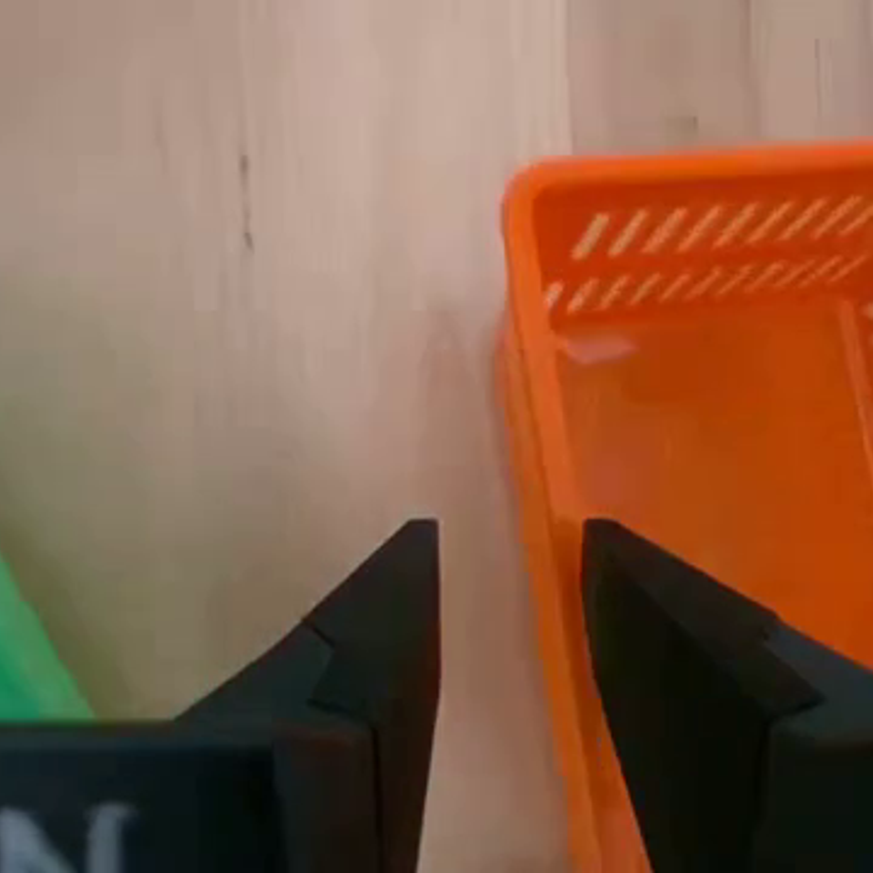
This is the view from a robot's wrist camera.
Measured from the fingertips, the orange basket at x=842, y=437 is 121 mm away.
